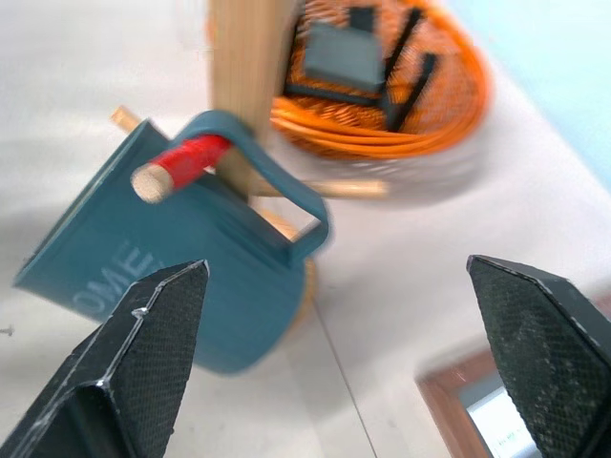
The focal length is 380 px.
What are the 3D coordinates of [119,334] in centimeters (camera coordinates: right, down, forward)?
(-3.1, 1.8, 6.3)

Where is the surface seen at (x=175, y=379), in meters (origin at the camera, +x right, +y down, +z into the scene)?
(-0.026, 0.032, 0.078)

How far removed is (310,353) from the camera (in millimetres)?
265

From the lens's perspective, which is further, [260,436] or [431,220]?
[431,220]

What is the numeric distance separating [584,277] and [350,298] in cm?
21.0

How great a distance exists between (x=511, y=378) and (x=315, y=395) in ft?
0.631

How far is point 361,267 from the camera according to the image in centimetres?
29.7

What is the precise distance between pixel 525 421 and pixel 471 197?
11.84 inches

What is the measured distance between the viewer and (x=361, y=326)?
27.8 centimetres

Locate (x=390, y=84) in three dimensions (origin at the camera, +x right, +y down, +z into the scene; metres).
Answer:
(0.084, -0.134, 0.349)

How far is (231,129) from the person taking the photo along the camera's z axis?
5.47 inches

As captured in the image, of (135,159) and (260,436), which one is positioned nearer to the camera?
(135,159)

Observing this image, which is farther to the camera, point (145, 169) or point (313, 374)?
point (313, 374)

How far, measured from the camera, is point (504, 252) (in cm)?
32.2

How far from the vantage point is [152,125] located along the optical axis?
0.141 m

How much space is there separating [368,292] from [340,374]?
6.4 cm

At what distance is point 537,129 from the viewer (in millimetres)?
411

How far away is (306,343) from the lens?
267 millimetres

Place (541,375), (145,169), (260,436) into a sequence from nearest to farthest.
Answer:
(541,375), (145,169), (260,436)

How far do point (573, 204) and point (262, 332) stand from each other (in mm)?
347

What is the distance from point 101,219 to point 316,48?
0.273 meters

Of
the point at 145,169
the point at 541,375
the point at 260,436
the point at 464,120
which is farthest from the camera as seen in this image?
the point at 464,120

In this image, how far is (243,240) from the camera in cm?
16.5
